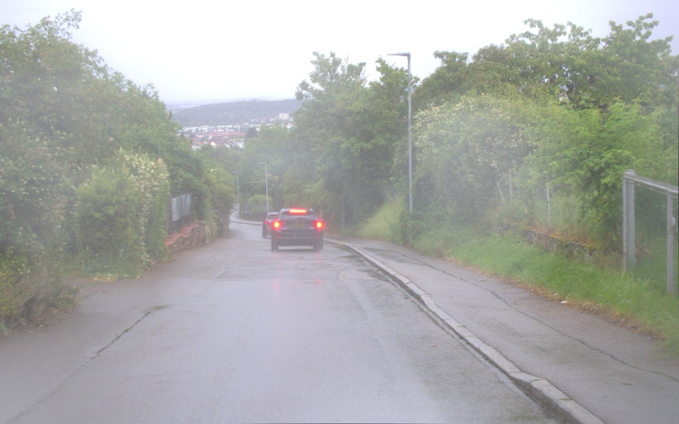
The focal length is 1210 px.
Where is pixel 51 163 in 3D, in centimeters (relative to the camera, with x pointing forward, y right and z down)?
(1364, -322, -50)

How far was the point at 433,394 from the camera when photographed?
9814mm

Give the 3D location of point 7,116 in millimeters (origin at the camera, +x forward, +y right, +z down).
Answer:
(14784, -4026, -1103)

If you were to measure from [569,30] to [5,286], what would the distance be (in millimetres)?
28815

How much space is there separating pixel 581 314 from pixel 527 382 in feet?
17.8

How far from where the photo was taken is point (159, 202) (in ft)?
85.7

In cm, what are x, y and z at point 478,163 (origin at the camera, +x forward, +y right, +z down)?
(2893, 338, -105)

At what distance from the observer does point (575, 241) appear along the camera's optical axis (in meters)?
20.4

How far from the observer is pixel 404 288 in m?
21.7

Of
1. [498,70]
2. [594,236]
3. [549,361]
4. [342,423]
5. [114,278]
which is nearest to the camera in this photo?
[342,423]

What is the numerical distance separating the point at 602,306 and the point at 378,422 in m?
7.59

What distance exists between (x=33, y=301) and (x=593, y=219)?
817 cm

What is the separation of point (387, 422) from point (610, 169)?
9.32 meters

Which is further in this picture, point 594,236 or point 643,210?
point 594,236

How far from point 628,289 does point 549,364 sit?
4534mm

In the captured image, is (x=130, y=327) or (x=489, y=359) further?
(x=130, y=327)

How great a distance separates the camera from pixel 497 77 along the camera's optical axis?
36.4 metres

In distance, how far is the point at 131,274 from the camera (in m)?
23.5

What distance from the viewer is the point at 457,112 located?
32929 millimetres

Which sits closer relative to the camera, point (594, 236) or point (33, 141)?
point (33, 141)

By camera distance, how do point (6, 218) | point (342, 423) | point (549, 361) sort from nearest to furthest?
point (342, 423), point (549, 361), point (6, 218)

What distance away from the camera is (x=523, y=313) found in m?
16.0

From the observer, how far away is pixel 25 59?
1556 centimetres
